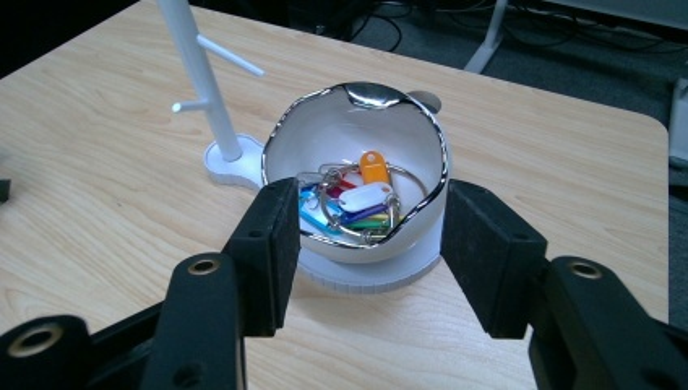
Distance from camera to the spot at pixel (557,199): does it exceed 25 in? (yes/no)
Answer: No.
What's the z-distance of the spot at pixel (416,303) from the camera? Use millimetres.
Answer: 271 mm.
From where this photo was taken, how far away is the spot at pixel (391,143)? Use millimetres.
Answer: 299 mm.
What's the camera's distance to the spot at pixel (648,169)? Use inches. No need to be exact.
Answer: 13 in.
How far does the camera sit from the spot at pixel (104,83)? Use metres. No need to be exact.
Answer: 0.47 m.
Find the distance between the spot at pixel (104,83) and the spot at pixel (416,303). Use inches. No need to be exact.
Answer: 19 in.
